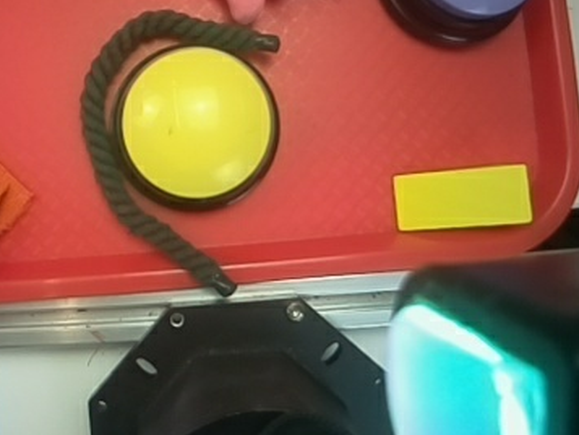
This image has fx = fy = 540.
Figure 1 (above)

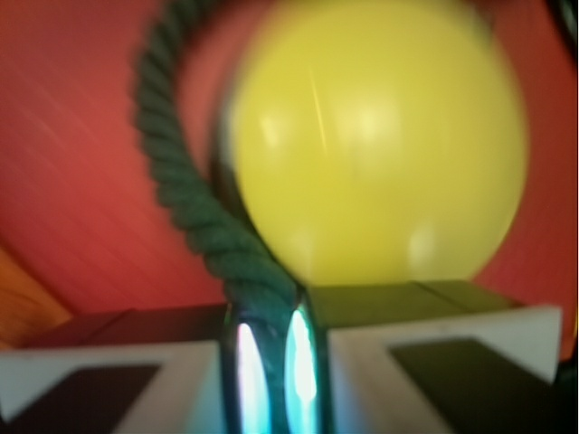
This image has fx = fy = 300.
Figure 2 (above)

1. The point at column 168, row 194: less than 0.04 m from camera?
nope
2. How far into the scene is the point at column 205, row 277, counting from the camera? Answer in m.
I'd say 0.092 m.
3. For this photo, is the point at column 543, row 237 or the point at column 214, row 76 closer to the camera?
It looks like the point at column 214, row 76 is nearer.
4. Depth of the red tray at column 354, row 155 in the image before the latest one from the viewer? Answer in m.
Roughly 0.300 m.
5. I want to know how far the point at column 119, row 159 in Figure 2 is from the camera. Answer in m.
Looks like 0.088 m.
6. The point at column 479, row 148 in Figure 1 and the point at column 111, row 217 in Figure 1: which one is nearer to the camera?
That would be the point at column 111, row 217 in Figure 1.
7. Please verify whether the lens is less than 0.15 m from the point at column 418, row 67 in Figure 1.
nope
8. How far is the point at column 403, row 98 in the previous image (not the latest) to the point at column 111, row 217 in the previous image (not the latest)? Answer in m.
About 0.172 m.
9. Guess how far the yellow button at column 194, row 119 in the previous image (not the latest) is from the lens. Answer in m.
It's roughly 0.243 m from the lens.
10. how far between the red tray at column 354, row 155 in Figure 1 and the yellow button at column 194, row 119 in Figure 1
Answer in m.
Straight line: 0.098 m.
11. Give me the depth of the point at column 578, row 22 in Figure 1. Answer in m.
Around 0.331 m.
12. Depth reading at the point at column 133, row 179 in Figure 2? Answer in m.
Roughly 0.088 m from the viewpoint.
